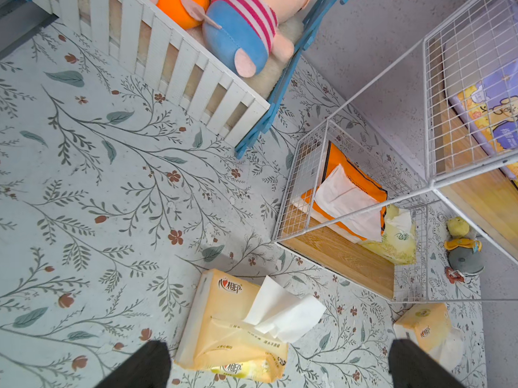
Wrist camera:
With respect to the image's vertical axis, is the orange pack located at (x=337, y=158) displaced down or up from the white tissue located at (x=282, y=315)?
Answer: Up
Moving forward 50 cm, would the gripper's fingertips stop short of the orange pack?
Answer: No
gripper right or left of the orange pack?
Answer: Left
